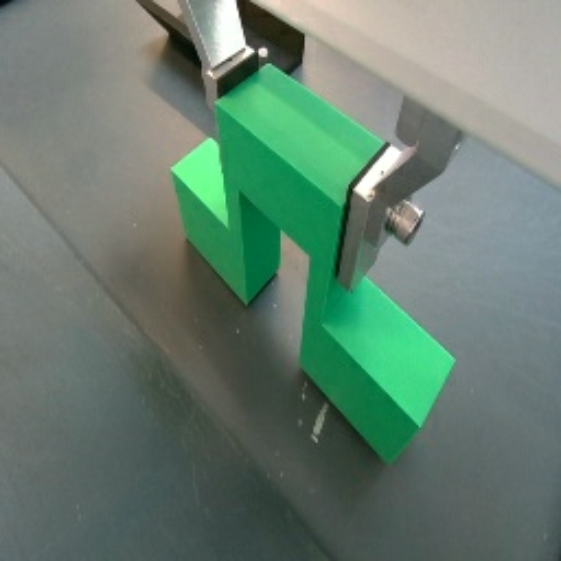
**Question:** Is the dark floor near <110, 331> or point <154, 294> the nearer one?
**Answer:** The dark floor near <110, 331>.

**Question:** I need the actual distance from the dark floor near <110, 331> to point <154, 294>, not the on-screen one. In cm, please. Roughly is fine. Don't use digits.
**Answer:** Four centimetres.

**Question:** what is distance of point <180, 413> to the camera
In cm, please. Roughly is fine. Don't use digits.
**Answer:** Seventeen centimetres.

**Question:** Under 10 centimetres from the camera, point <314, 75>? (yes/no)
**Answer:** No.

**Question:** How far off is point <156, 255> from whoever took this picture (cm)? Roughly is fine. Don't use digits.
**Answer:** Twenty-three centimetres.

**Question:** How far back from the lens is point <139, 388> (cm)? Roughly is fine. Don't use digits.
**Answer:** Sixteen centimetres.

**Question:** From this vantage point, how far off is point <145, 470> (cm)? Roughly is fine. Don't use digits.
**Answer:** Thirteen centimetres.

